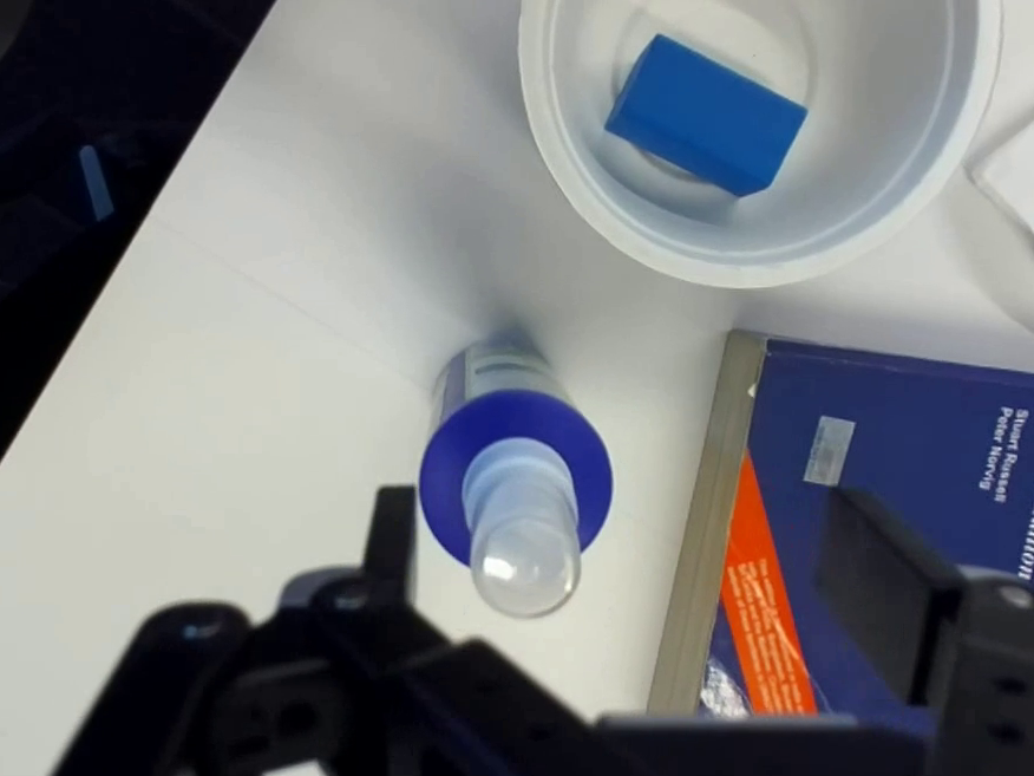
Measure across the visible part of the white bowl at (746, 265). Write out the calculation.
Actual size: about 14.7 cm
Opposite edges: (536, 144), (969, 144)
Size in pixels = 969 - 536 = 433 px
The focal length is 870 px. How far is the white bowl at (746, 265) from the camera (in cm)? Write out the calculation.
Depth = focal length * actual size / size in pixels = 870 * 14.7 / 433 = 29.5 cm
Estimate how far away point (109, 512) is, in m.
0.383
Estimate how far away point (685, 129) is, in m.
0.315
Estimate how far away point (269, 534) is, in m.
0.386
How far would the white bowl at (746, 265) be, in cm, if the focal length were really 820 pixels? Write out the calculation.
Depth = focal length * actual size / size in pixels = 820 * 14.7 / 433 = 27.8 cm
